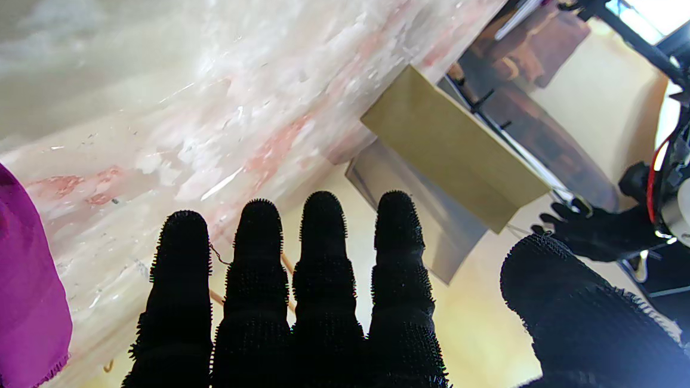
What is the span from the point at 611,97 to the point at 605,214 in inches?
73.22

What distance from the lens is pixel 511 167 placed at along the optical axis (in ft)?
1.563

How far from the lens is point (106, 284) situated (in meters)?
0.248

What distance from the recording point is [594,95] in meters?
1.790

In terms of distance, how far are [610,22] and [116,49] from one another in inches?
54.79

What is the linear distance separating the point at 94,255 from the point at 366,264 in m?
0.598

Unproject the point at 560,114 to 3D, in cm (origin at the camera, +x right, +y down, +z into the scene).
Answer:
(103.0, -38.0, 160.8)

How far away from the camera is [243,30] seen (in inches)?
5.95

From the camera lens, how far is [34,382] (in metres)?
0.196

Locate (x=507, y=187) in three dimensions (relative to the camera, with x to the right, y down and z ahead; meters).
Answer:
(0.235, -0.009, 0.485)

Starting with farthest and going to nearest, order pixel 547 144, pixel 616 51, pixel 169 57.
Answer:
pixel 616 51
pixel 547 144
pixel 169 57

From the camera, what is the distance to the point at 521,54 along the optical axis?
1.703 metres

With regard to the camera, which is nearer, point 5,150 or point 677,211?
point 5,150

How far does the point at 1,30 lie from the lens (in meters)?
0.078

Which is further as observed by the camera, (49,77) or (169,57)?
(169,57)

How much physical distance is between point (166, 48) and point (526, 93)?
1.767 metres

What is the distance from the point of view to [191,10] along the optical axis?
0.394 ft

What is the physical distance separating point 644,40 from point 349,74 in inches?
47.95

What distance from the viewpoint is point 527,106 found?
1.533m

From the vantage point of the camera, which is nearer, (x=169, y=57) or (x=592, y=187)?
(x=169, y=57)

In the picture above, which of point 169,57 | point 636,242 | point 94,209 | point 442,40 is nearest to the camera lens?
point 169,57

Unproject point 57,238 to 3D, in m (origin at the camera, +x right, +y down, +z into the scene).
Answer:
(-0.147, 0.023, 0.159)

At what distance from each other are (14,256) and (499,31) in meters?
1.996
